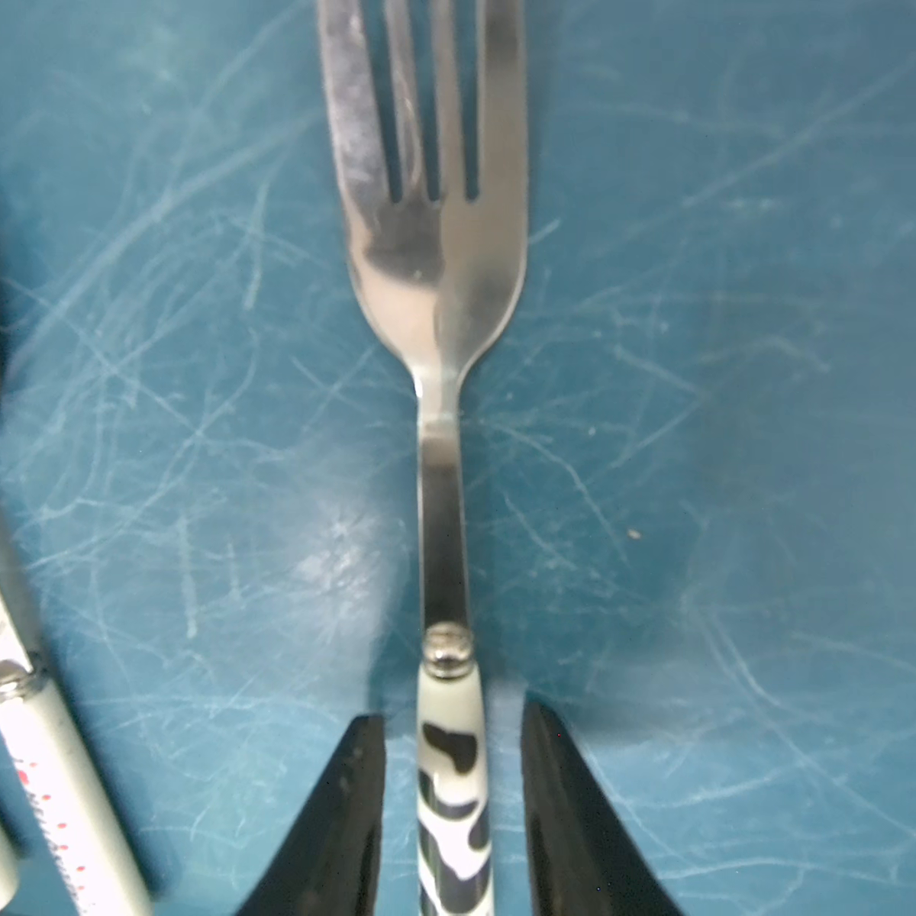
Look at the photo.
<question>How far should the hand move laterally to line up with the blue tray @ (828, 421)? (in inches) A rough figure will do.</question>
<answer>2 inches to the right</answer>
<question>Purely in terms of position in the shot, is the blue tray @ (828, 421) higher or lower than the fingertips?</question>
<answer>higher</answer>
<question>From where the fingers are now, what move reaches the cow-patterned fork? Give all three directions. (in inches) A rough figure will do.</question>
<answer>0 inches to the left, 3 inches up, 1 inch forward</answer>
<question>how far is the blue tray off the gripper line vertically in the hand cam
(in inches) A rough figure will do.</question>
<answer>2 inches up</answer>
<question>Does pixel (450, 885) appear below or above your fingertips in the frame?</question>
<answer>below</answer>
